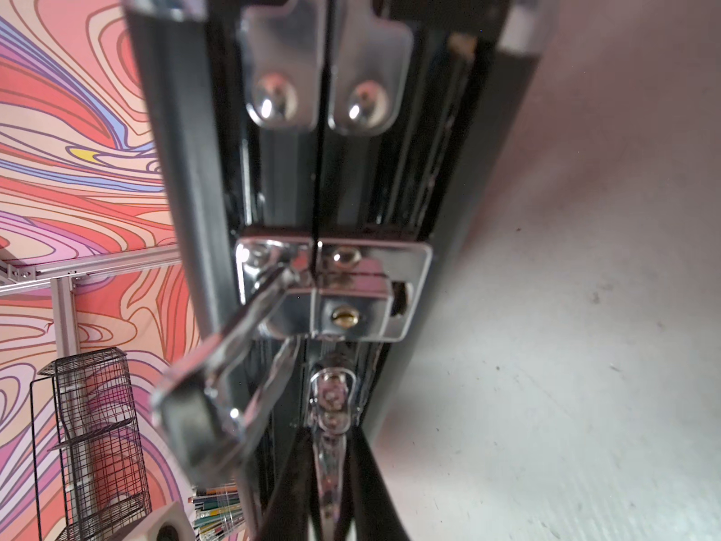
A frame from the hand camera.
the spot at (113, 341) z distance from camera: 22.7 inches.
true distance the spot at (146, 241) to the spot at (33, 73): 16.2 inches.
estimated depth of the spot at (47, 20): 9.8 inches.
farther one between the spot at (146, 241) and the spot at (516, 443): The spot at (146, 241).
the spot at (262, 139) camera depth: 2.5 inches.
the spot at (262, 139)–the spot at (47, 20) distance: 14.8 inches.
the spot at (33, 73) depth (from camera): 11.0 inches.
